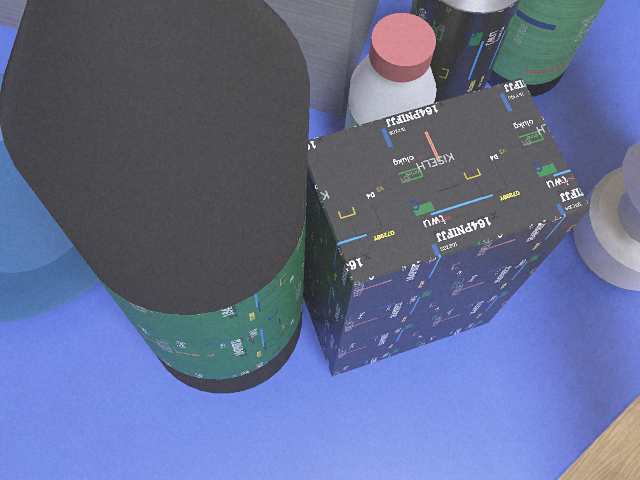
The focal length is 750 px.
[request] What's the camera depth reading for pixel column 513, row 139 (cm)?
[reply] 29.2 centimetres
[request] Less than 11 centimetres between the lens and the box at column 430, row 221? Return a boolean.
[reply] false
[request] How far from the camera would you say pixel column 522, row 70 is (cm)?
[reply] 46.5 centimetres
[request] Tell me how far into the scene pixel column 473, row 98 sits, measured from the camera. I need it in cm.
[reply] 29.8 centimetres
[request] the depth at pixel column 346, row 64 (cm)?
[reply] 42.8 centimetres
